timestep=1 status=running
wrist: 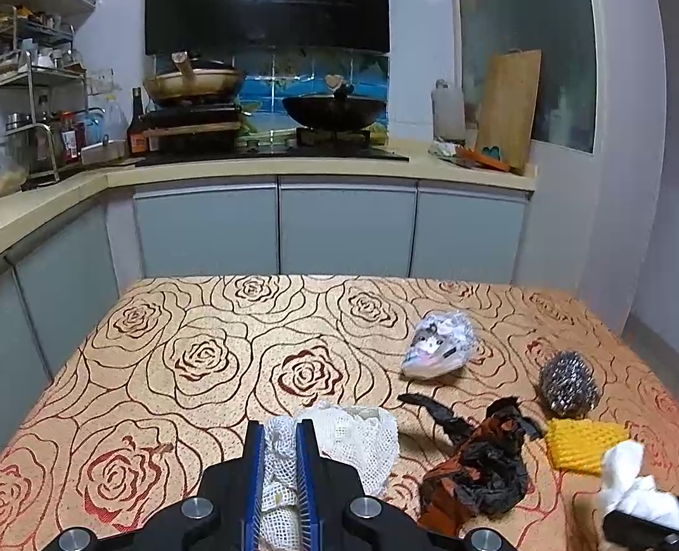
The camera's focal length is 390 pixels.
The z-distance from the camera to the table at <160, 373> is 30.8 cm.
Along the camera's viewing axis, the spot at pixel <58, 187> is 70.0 cm out.
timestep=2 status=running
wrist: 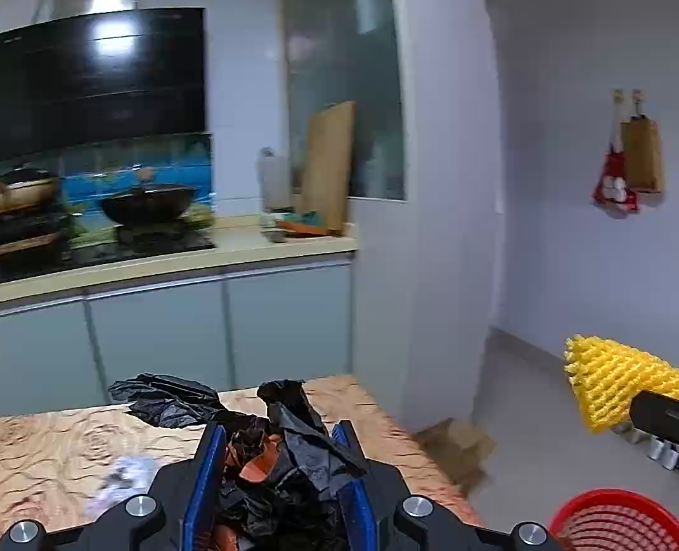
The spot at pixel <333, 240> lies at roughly 112.4 cm from the camera.
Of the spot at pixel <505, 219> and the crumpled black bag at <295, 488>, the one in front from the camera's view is the crumpled black bag at <295, 488>.
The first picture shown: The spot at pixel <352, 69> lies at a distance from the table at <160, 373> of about 140.4 cm.
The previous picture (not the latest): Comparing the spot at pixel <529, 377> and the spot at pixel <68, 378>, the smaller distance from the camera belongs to the spot at pixel <68, 378>.
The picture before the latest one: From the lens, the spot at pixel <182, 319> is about 39.7 cm away.
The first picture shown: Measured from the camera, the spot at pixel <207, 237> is 95.3 cm away.
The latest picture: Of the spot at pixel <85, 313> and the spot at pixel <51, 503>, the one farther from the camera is the spot at pixel <85, 313>.
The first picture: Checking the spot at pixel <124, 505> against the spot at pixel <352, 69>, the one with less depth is the spot at pixel <124, 505>.
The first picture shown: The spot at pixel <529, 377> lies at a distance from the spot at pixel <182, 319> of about 36.5 cm.
